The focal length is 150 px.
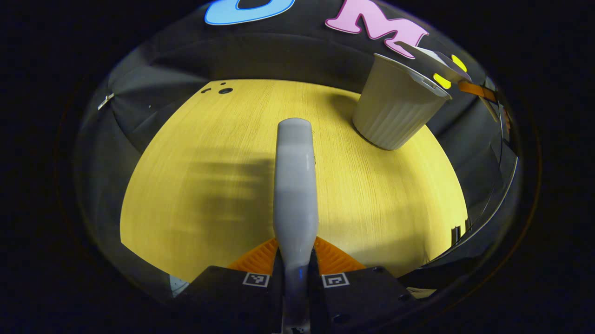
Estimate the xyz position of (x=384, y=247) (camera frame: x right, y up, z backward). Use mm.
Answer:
(173, -177, -219)

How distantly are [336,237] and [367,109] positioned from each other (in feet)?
1.162

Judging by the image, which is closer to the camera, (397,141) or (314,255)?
(314,255)

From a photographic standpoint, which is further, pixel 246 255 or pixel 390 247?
pixel 390 247

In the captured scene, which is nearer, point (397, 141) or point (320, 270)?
point (320, 270)

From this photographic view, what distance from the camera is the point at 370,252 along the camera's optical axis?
214 millimetres

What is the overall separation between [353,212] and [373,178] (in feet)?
0.368

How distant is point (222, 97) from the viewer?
42.6 centimetres

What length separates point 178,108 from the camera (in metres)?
0.377

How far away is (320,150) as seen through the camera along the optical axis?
338 mm

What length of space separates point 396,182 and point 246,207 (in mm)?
351

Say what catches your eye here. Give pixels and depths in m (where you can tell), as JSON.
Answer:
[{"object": "white ribbed garbage bin", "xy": [394, 110], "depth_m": 0.261}, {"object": "grey broom handle", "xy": [294, 185], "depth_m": 0.117}, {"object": "black cloth wall", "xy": [288, 51]}, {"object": "grey dustpan", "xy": [434, 60]}, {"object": "yellow table", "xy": [209, 185], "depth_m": 0.248}]

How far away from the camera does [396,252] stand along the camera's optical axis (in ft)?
0.699

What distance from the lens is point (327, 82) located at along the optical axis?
0.535 metres

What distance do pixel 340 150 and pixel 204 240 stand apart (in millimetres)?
360

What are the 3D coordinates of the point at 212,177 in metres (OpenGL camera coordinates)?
(-0.166, -0.018, -0.258)

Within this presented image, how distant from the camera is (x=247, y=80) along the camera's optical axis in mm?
521

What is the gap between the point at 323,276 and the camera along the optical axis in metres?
0.067
